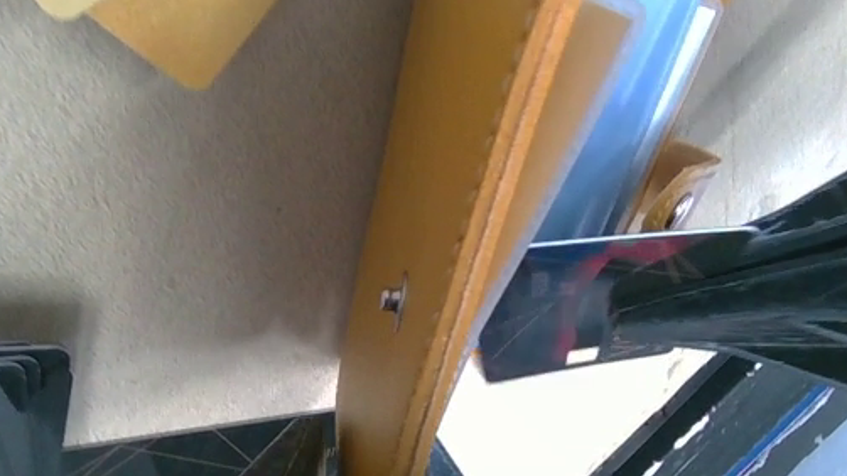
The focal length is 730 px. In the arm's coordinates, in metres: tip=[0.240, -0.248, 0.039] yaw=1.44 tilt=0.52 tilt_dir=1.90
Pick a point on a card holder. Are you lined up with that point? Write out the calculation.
Card holder: pixel (512, 46)
Spot straight below the gripper: (305, 347)
Gap right in the image ≈ 0.006 m
Gap up in the image ≈ 0.084 m
Image right, in the arm's axes = (cos(yaw), sin(yaw)) = (cos(1.44), sin(1.44)) = (0.130, 0.991)
Image up, in the arm's axes = (-sin(yaw), cos(yaw)) = (-0.991, 0.130)
Move = gap right · image right + gap up · image up = 0.006 · (0.130, 0.991) + 0.084 · (-0.991, 0.130) = (-0.082, 0.017) m
Goal = tip + move = (0.240, -0.248) + (-0.082, 0.017) = (0.158, -0.231) m
Length of the move = √((-0.082)² + 0.017²) = 0.084 m
Lined up (within 0.02 m)? 0.084 ≥ 0.02, so no
